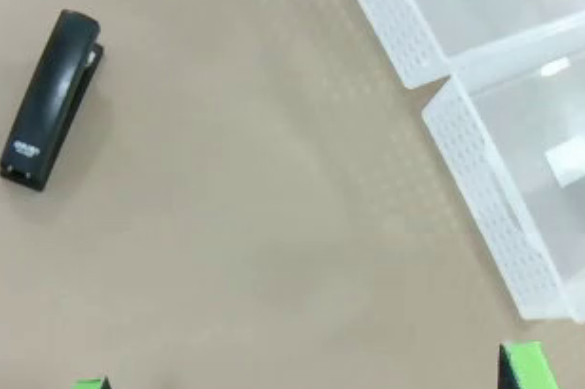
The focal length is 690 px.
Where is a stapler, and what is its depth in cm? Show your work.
Position in the image: (52, 97)
Edges: (15, 181), (89, 16)
Size in pixels = √((89 - 15)² + (181 - 16)²) = 181 px
Actual size ≈ 12.0 cm
Distance = focal length · actual size / size in pixels = 690 · 12.0 / 181 = 45.7 cm
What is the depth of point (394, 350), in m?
0.495
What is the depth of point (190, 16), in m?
0.533
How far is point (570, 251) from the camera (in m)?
0.562
